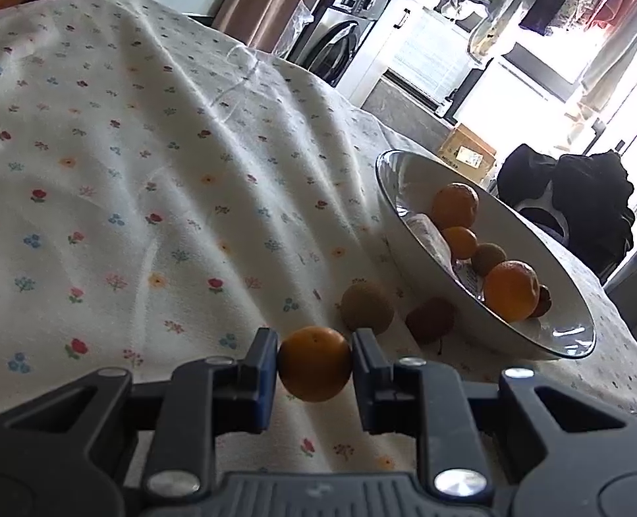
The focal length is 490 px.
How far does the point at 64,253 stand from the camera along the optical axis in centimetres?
17.2

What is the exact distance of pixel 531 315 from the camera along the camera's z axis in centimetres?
34.1

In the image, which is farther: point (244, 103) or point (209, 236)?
point (244, 103)

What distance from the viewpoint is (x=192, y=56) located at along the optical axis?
0.398 meters

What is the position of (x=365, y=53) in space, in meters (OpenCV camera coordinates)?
(0.232, -0.993, 2.223)

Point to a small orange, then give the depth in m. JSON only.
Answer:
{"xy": [315, 363], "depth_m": 0.135}

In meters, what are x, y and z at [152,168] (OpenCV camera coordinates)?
(-0.088, -0.046, 0.245)

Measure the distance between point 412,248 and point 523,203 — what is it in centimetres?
110.2

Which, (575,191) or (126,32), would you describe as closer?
(126,32)

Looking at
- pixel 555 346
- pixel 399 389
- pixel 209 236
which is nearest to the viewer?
pixel 399 389

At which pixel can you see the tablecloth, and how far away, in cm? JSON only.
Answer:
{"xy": [27, 153], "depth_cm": 19.8}

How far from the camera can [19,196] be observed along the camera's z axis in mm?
177

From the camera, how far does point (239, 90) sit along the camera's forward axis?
1.281ft

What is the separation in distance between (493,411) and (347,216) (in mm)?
229

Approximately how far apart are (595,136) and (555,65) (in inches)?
19.14

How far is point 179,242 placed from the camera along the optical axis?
21.4 centimetres

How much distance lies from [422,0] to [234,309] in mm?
2683

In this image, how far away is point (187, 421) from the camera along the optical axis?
78 mm

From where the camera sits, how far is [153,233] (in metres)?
0.210
